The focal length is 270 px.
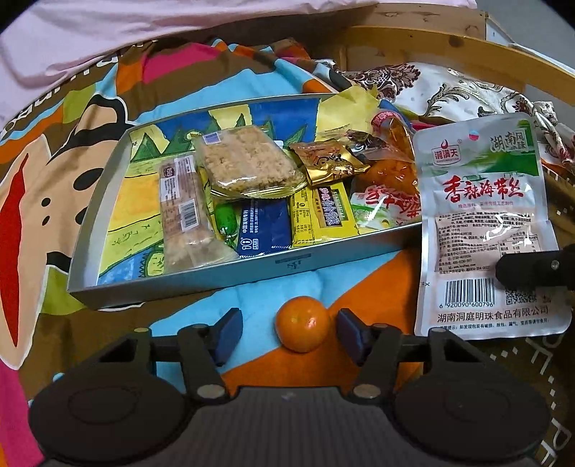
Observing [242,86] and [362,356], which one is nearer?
[362,356]

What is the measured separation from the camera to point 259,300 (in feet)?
0.599

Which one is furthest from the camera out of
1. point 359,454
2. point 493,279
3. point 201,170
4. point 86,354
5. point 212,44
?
point 212,44

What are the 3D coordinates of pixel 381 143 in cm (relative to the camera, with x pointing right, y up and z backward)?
(9.0, 10.3, -23.4)

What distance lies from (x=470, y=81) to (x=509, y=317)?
0.382 m

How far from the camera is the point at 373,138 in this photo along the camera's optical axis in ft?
0.801

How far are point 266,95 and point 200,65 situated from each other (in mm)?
134

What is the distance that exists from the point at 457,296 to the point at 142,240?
0.257m

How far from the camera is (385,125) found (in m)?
0.247

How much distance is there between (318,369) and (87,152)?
382mm

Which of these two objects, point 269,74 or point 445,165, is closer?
point 445,165

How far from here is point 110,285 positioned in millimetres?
164

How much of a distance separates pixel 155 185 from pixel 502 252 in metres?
0.323

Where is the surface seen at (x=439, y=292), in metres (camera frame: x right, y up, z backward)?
(0.095, -0.027, -0.147)

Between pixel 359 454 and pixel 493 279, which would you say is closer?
pixel 359 454

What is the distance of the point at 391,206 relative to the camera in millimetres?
216

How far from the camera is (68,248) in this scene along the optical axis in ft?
0.670

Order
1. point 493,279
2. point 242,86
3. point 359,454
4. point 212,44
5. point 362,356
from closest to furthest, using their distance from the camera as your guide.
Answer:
1. point 359,454
2. point 362,356
3. point 493,279
4. point 242,86
5. point 212,44

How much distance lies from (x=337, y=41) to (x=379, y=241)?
0.632 m

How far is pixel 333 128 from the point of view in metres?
0.321

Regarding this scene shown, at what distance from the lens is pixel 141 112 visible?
315mm

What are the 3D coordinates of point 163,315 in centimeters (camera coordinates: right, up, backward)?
(-9.2, -4.8, -17.5)

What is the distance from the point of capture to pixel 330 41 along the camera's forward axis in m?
0.537
